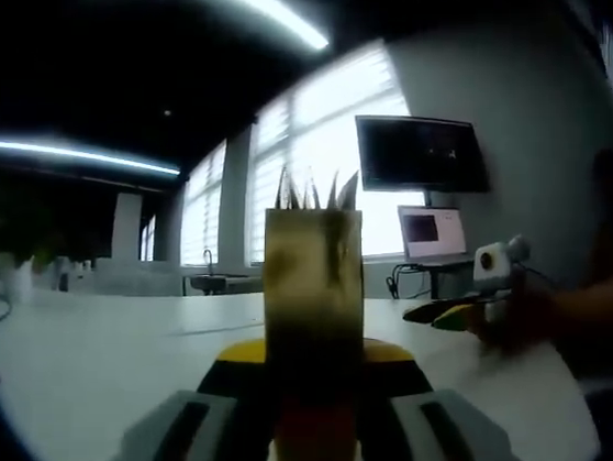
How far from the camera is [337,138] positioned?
5.902 ft

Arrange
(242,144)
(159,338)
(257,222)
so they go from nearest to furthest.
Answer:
(159,338), (257,222), (242,144)

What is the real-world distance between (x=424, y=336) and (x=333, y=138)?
1769 mm

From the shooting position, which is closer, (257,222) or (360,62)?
(360,62)

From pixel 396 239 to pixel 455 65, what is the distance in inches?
50.33

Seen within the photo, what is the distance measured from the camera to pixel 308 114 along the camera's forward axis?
2105mm

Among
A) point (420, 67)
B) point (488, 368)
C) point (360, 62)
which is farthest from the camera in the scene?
point (360, 62)

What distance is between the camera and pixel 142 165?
140.95 inches

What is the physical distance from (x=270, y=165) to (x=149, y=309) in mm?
2125

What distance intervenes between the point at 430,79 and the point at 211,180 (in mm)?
3467

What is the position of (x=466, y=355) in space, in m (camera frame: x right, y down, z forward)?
(0.207, 0.164, 0.220)

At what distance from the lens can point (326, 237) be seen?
76 mm

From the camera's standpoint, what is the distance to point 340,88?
6.040 ft

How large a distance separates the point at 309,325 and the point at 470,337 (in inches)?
14.42

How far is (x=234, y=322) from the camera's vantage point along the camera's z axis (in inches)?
20.00

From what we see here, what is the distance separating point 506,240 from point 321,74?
2234 mm

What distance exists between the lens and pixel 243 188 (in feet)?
9.15

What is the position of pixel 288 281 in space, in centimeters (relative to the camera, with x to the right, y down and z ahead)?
(-0.6, 1.6, 7.4)

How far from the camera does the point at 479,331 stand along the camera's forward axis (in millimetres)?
200

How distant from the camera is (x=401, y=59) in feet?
4.38

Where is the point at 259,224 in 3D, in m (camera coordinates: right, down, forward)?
(-0.505, -0.060, 2.499)

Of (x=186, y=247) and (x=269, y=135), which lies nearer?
(x=269, y=135)
